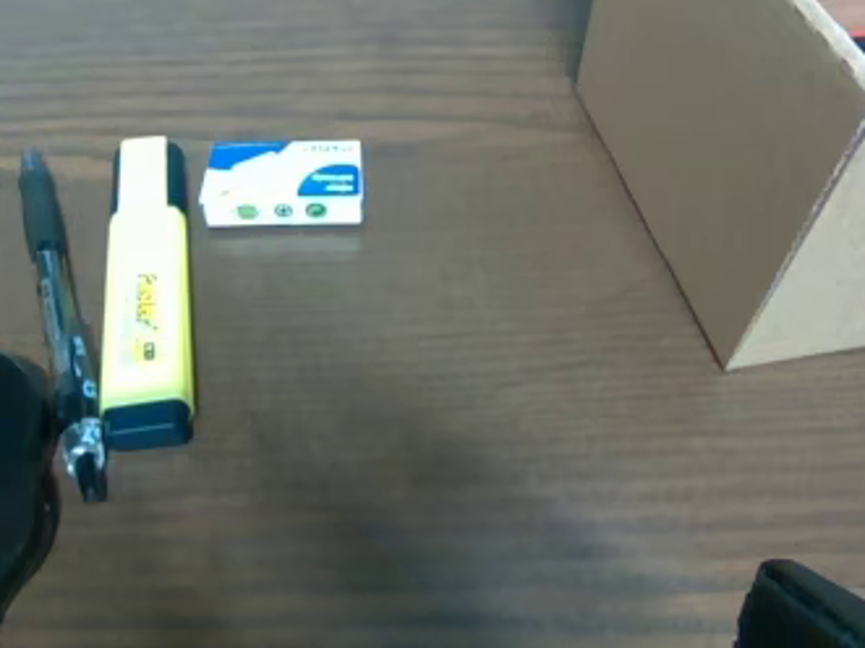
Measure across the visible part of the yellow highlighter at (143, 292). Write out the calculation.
True size: about 2.5 cm
Opposite edges: (105, 292), (189, 292)
Apparent size = 189 - 105 = 84 px
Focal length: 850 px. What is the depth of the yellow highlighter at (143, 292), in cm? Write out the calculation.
Distance = focal length * true size / apparent size = 850 * 2.5 / 84 = 25.3 cm
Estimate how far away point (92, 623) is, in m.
0.208
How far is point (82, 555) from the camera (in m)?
0.218
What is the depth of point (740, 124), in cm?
22.1
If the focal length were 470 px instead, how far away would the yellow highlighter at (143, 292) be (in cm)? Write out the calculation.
Distance = focal length * true size / apparent size = 470 * 2.5 / 84 = 14.0 cm
